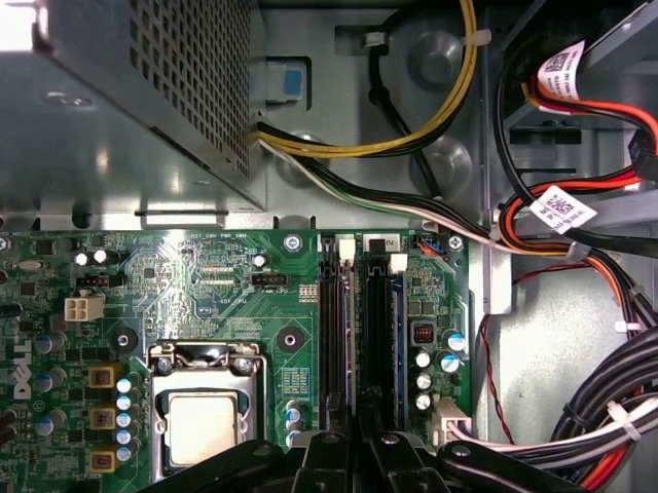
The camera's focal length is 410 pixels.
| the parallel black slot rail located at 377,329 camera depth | 167 millimetres. |
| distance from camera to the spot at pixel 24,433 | 181 millimetres. |
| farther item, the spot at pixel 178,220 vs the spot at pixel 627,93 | The spot at pixel 178,220. |
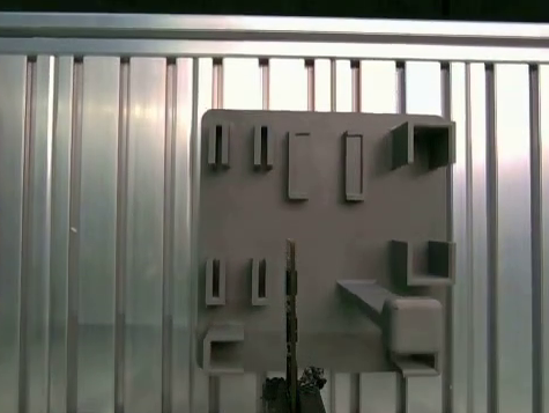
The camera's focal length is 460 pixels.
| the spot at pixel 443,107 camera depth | 400 millimetres. |
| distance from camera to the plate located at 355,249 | 384 millimetres. |
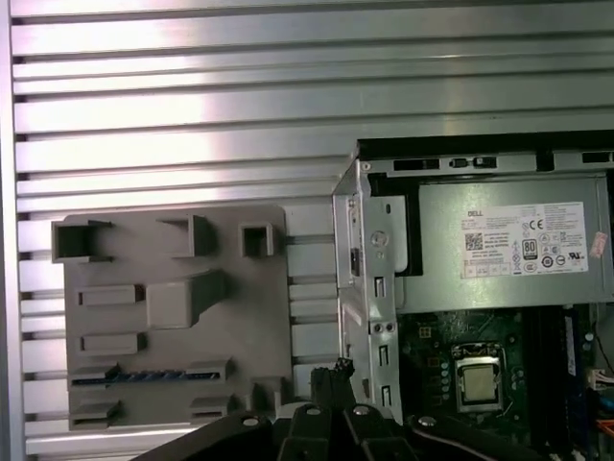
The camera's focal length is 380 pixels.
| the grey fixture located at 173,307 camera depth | 233 millimetres. |
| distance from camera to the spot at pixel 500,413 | 361 millimetres. |
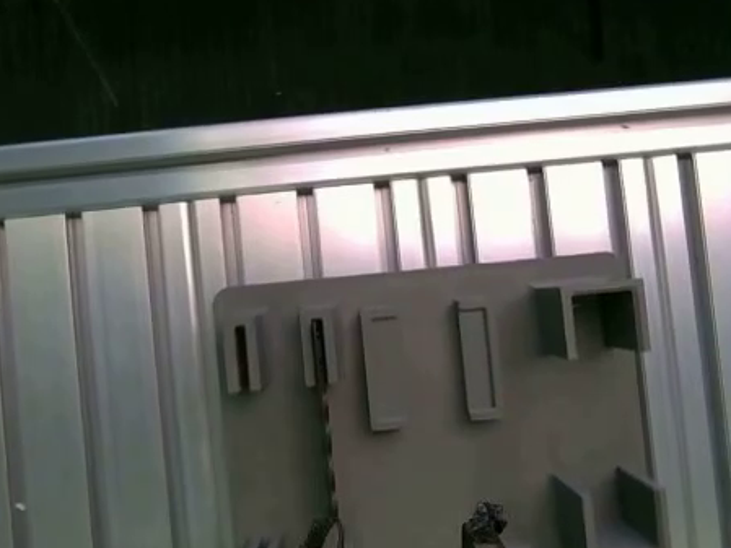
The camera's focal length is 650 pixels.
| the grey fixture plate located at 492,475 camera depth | 320 millimetres. |
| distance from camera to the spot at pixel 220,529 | 321 millimetres. |
